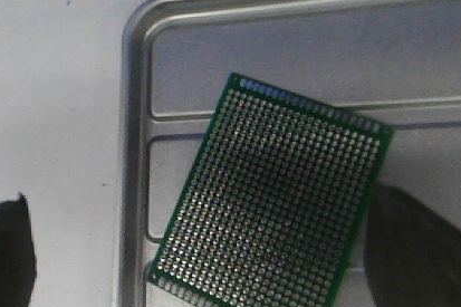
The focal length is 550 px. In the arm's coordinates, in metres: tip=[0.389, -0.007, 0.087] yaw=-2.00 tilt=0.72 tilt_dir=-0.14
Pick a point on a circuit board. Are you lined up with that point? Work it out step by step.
Circuit board: at (272, 214)
Spot straight below the gripper: (257, 247)
Error right in the picture ≈ 0.006 m
Error up in the picture ≈ 0.011 m
Picture right, in the arm's axes = (cos(yaw), sin(yaw)) = (cos(-2.00), sin(-2.00)) = (-0.416, -0.909)
Picture up, in the arm's axes = (-sin(yaw), cos(yaw)) = (0.909, -0.416)
Move = error right * picture right + error up * picture up = 0.006 * (-0.416, -0.909) + 0.011 * (0.909, -0.416) = (0.008, -0.010) m
Target = tip + move = (0.389, -0.007) + (0.008, -0.010) = (0.397, -0.017) m
Distance to move = sqrt(0.008^2 + (-0.010)^2) = 0.013 m
Lined up (within 0.02 m)? 0.013 < 0.02, so yes
